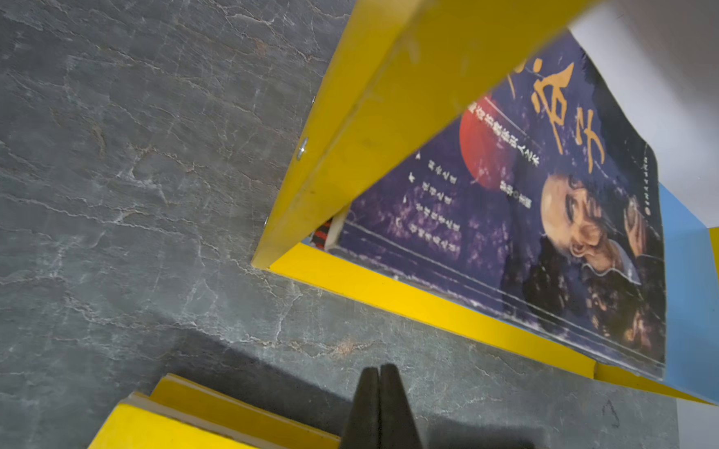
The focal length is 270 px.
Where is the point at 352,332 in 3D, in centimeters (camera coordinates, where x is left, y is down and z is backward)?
(0.5, 9.5, -26.0)

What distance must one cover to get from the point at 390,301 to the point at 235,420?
0.15 m

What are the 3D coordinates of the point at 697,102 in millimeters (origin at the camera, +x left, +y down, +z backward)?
(-434, -147, -330)

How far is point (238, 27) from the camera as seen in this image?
277 mm

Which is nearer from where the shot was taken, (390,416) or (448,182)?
(390,416)

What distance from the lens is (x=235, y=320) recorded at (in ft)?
0.73

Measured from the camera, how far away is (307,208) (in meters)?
0.08

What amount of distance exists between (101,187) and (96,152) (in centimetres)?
2.5

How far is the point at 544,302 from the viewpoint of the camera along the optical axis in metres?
0.12

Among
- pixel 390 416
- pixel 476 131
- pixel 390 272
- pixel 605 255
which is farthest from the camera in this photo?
pixel 605 255

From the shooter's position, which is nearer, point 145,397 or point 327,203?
point 327,203

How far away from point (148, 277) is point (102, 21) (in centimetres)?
19.4

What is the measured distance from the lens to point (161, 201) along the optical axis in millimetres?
221

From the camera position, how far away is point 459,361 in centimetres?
30.4

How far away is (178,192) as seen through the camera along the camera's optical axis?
0.23 metres

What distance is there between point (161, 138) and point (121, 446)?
19.3 centimetres

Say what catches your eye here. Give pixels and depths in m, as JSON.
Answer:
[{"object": "yellow books", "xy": [215, 430], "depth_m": 0.167}]

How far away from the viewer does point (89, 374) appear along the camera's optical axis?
185 millimetres
